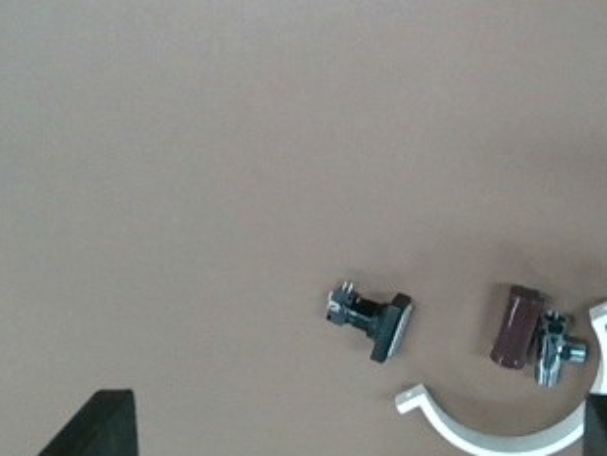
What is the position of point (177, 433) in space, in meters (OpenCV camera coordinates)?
(-0.107, 0.177, 0.701)

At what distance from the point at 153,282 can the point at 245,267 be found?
81 millimetres

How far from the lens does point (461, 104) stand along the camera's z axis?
0.577 m

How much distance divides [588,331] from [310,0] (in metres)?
0.347

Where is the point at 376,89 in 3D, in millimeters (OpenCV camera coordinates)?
(58, -109, 586)

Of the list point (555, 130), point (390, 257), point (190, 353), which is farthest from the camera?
point (190, 353)

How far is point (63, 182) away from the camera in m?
0.659

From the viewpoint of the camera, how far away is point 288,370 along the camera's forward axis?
0.665 metres

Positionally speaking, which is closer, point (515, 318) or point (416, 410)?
point (515, 318)

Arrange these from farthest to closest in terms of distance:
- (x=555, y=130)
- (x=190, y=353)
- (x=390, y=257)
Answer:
(x=190, y=353) → (x=390, y=257) → (x=555, y=130)

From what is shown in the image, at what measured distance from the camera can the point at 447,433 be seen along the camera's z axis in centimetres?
63.5

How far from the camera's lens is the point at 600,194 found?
0.573 meters

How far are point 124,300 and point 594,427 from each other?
0.573 metres

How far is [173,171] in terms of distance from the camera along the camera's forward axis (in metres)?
0.638

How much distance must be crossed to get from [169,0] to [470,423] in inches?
16.76

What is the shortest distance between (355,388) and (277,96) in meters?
0.254

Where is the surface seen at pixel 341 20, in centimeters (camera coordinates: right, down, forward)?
(3.0, -16.1, 57.7)

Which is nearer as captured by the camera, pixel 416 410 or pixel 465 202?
pixel 465 202

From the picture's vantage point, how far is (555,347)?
0.596 meters

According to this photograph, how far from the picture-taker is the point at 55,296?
68.9 cm

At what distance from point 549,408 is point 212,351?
0.288m

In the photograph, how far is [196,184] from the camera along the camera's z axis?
0.637m
